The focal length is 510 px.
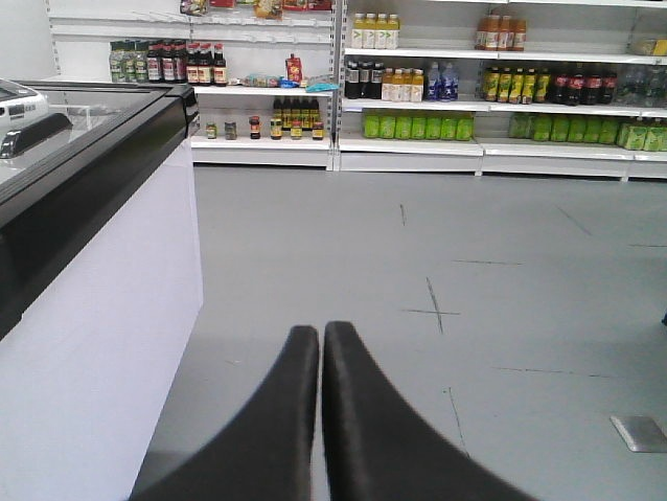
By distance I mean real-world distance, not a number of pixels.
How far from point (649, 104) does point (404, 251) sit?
2.107 metres

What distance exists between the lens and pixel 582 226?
2.567 meters

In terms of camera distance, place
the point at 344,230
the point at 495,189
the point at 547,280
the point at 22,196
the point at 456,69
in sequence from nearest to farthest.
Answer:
the point at 22,196 → the point at 547,280 → the point at 344,230 → the point at 495,189 → the point at 456,69

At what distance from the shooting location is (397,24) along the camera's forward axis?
2943mm

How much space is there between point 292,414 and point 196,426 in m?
1.336

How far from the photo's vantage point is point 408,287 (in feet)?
6.472

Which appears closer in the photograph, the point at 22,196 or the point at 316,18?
the point at 22,196

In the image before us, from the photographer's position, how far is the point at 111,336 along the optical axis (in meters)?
0.671

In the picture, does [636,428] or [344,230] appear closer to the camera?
[636,428]

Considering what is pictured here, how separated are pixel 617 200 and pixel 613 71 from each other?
3.016ft

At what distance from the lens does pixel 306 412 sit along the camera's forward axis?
0.099 metres

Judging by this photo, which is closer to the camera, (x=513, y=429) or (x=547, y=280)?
(x=513, y=429)

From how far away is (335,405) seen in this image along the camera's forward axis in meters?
0.103

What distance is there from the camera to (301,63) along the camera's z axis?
10.933 ft

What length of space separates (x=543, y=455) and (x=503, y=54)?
241.7cm

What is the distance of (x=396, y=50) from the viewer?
2.991 meters

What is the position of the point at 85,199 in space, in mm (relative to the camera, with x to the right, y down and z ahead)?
(-270, -56, 558)

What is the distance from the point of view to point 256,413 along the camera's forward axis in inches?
3.76

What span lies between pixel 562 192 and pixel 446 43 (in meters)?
1.183

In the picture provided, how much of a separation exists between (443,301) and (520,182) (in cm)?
153.0

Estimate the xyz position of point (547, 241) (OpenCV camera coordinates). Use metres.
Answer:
(0.974, -0.044, 2.397)

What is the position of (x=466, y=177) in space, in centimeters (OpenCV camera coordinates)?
(81.6, -44.9, 317.8)

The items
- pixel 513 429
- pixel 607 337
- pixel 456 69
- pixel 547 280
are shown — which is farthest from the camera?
pixel 456 69
